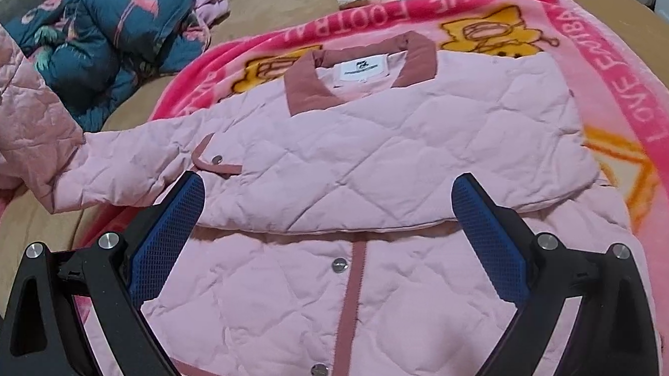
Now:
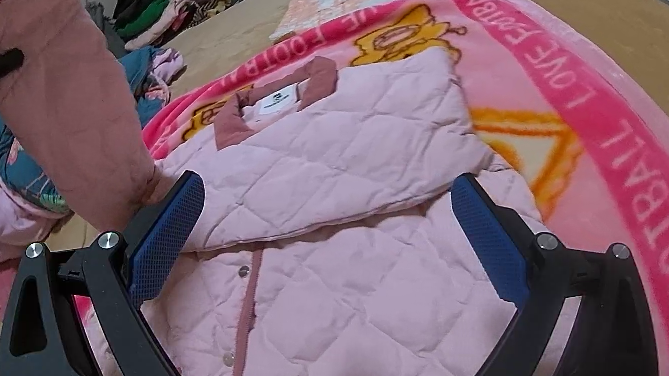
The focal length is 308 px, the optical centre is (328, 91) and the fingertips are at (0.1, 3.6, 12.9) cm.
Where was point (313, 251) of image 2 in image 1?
[433, 247]
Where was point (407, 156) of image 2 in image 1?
[538, 158]
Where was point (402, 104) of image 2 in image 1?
[529, 103]
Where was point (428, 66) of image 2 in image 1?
[547, 70]
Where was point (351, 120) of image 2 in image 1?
[476, 109]
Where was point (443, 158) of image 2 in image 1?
[570, 166]
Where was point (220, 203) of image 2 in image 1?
[314, 179]
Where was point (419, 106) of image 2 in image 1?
[546, 110]
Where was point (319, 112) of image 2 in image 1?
[434, 92]
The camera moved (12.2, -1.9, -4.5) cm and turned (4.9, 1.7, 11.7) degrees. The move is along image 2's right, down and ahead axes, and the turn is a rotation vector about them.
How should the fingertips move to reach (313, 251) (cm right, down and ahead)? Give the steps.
Same point in image 1: (433, 247)
Lens distortion: too large to triangulate
Estimated depth ≈ 25.8 cm
Right of the camera ≈ -1.4 cm
Down from the camera ≈ 14.9 cm
Offset = (right, down, depth) − fingertips = (-1.4, 14.9, 25.8) − (0.1, 3.6, 12.9) = (-1.5, 11.3, 12.9) cm
Between the fingers? no
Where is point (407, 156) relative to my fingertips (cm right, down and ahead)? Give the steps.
Same point in image 1: (538, 158)
Lens distortion: too large to triangulate
Estimated depth ≈ 27.1 cm
Right of the camera ≈ 7.2 cm
Down from the camera ≈ 6.0 cm
Offset = (right, down, depth) − fingertips = (7.2, 6.0, 27.1) − (0.1, 3.6, 12.9) = (7.1, 2.4, 14.2) cm
Between the fingers? no
